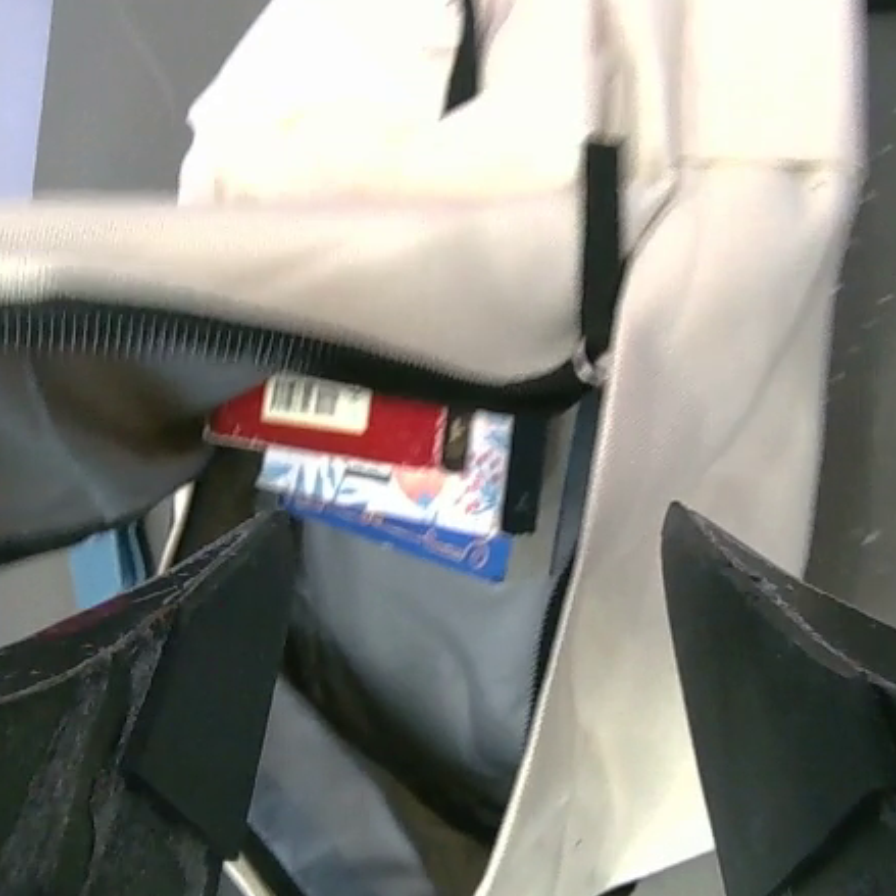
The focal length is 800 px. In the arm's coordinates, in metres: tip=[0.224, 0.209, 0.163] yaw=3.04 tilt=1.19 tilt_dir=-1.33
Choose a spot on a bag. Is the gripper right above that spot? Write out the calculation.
Bag: pixel (94, 382)
Going straight down, the gripper lands at: (776, 549)
Error right in the image ≈ -0.172 m
Error up in the image ≈ 0.053 m
Image right, in the arm's axes = (cos(yaw), sin(yaw)) = (cos(3.04), sin(3.04)) = (-0.995, 0.101)
Image up, in the arm's axes = (-sin(yaw), cos(yaw)) = (-0.101, -0.995)
Move = error right × image right + error up × image up = -0.172 × (-0.995, 0.101) + 0.053 × (-0.101, -0.995) = (0.166, -0.070) m
Goal = tip + move = (0.224, 0.209) + (0.166, -0.070) = (0.390, 0.139) m
Distance to move = √(0.166² + (-0.070)²) = 0.180 m
Lined up (within 0.02 m)? 0.180 ≥ 0.02, so no
